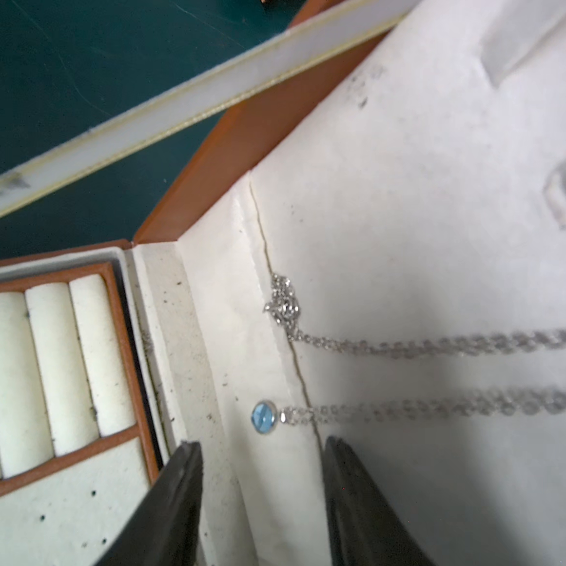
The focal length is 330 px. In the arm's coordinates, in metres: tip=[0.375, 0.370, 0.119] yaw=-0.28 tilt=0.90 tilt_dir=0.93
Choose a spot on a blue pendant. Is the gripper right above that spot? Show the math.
Blue pendant: pixel (263, 416)
Spot straight below the gripper: (215, 446)
Error right in the image ≈ 0.007 m
Error up in the image ≈ 0.010 m
Image right, in the arm's axes = (cos(yaw), sin(yaw)) = (cos(-0.28), sin(-0.28)) = (0.961, -0.276)
Image up, in the arm's axes = (-sin(yaw), cos(yaw)) = (0.276, 0.961)
Move = error right × image right + error up × image up = 0.007 × (0.961, -0.276) + 0.010 × (0.276, 0.961) = (0.009, 0.008) m
Goal = tip + move = (0.375, 0.370) + (0.009, 0.008) = (0.384, 0.378) m
Distance to move = √(0.009² + 0.008²) = 0.012 m
Lined up (within 0.02 m)? 0.012 < 0.02, so yes
